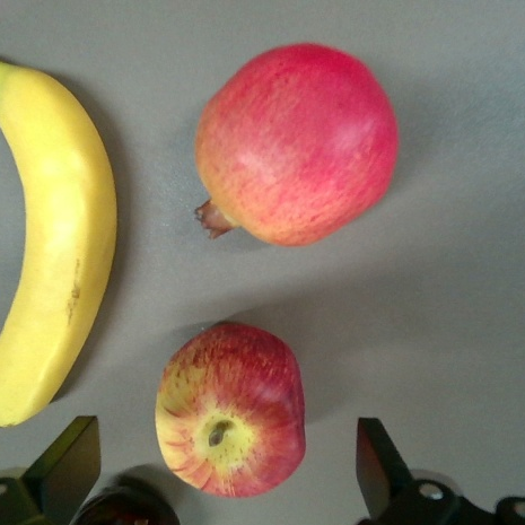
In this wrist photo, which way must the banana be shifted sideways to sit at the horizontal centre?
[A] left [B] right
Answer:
[B] right
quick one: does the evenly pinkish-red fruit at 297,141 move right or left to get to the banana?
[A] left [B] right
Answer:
[A] left
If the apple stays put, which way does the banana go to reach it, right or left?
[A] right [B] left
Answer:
[A] right
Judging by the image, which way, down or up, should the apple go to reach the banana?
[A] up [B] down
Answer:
[A] up
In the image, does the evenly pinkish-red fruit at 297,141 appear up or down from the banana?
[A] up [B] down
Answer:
[A] up
